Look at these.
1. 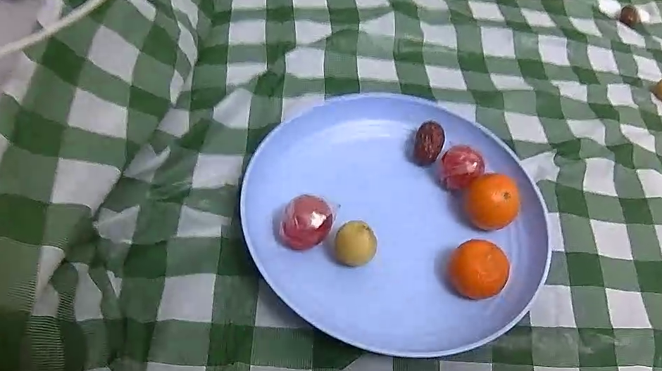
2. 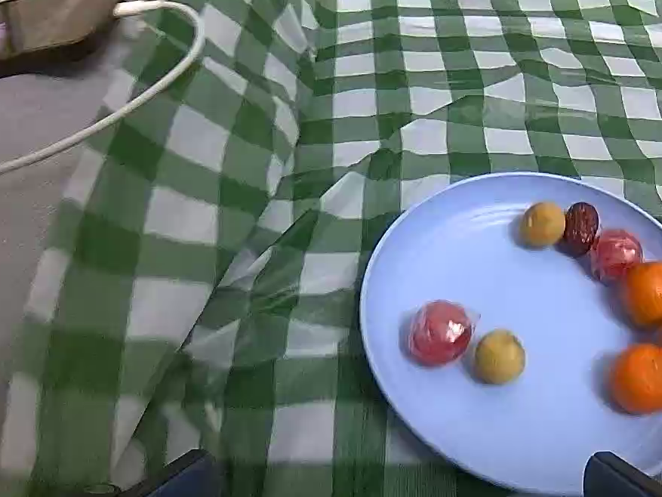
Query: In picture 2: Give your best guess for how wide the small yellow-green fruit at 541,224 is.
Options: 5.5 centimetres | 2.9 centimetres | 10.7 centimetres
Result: 2.9 centimetres
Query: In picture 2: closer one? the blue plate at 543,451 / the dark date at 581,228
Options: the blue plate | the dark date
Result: the blue plate
